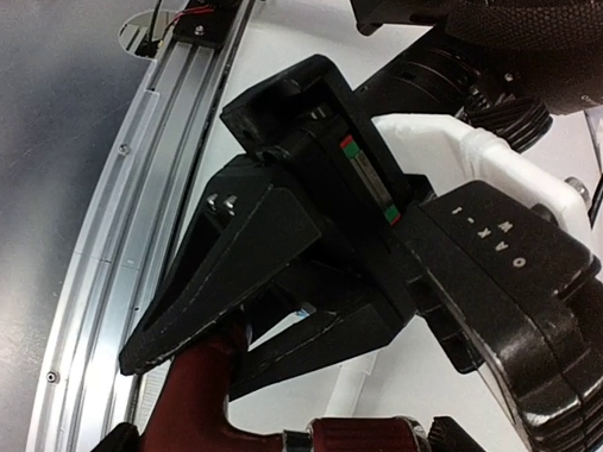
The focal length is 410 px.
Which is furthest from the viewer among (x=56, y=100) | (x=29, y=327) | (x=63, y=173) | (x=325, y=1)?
(x=325, y=1)

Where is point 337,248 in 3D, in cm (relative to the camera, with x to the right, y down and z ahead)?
(1.1, 0.6, 12.1)

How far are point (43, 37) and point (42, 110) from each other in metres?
0.13

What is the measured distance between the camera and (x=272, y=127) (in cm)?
11.6

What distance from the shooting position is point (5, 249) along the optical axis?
0.34m

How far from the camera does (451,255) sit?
2.56 inches

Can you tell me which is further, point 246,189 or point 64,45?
point 64,45

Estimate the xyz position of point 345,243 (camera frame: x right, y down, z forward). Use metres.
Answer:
(0.012, 0.005, 0.114)

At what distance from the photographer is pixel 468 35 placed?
0.416ft

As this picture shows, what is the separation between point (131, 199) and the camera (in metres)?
0.39

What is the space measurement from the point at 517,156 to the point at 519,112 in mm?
65

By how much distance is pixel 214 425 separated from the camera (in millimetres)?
87

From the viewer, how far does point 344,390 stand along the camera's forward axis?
37.0 cm

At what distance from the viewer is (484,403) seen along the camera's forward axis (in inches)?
16.59

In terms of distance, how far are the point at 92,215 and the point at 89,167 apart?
0.06m

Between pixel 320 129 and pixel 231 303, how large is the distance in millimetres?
53

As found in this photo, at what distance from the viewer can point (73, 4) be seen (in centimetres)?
46.9

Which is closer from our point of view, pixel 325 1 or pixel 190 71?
pixel 190 71

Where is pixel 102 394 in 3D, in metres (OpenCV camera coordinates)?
(-0.177, 0.151, 0.317)

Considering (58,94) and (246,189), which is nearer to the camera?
(246,189)

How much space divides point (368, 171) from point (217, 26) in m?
0.48

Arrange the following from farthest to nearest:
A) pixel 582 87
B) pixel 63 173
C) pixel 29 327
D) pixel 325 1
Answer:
1. pixel 325 1
2. pixel 63 173
3. pixel 29 327
4. pixel 582 87

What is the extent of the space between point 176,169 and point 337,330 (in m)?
0.34
